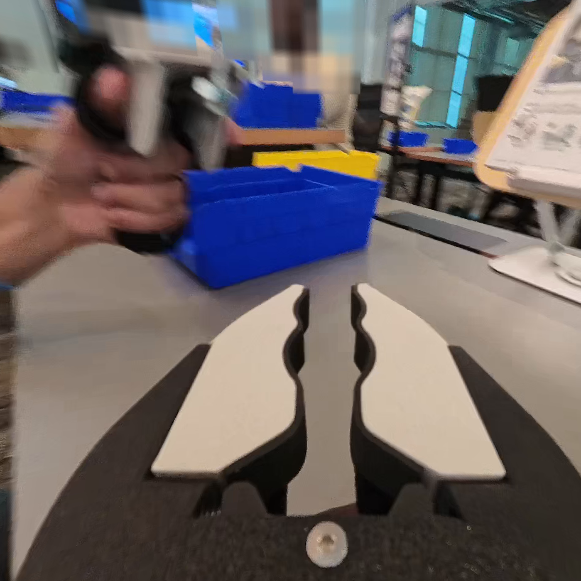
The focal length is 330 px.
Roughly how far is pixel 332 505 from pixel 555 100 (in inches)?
19.83

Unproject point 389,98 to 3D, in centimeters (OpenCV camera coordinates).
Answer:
(37.9, -70.0, 125.0)

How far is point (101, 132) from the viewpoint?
0.220 metres

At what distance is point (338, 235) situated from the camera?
1.609ft

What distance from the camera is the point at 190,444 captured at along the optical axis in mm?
68

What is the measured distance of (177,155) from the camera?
24.7cm

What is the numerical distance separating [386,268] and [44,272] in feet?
1.472

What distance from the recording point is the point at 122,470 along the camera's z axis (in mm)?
65

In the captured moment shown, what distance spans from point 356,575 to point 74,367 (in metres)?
0.314

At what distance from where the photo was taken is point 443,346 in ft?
0.289

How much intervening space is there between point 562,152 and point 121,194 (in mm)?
453

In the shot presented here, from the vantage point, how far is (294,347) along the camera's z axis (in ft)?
0.315

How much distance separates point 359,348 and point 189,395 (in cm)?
4.9

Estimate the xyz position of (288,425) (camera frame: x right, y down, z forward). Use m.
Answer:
(0.000, 0.029, 0.070)

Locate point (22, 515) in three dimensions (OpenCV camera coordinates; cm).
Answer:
(-13.8, 12.0, 18.7)

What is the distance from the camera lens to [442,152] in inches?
109.97

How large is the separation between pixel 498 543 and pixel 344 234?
0.472 meters

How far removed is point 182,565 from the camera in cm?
4.7
